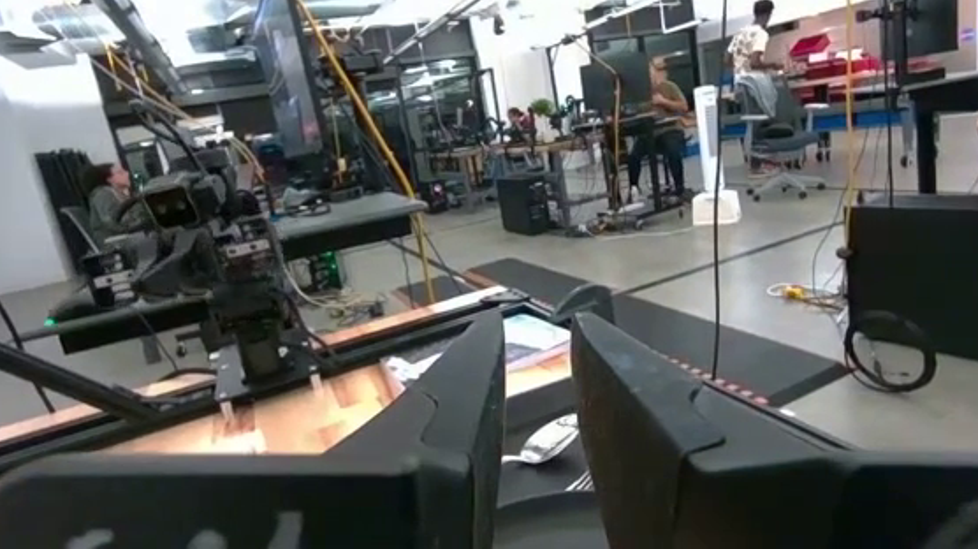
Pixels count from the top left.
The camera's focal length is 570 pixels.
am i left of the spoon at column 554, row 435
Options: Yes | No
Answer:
Yes
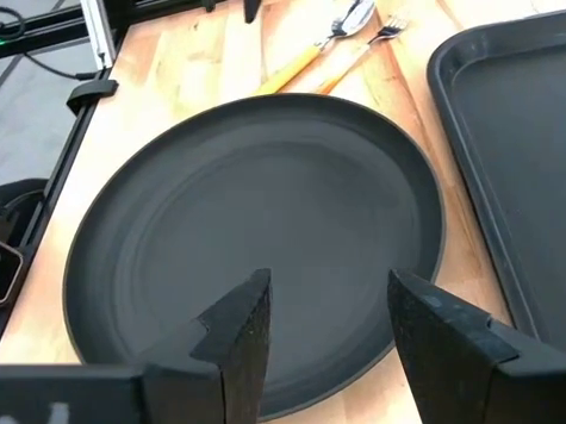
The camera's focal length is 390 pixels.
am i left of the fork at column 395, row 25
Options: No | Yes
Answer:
Yes
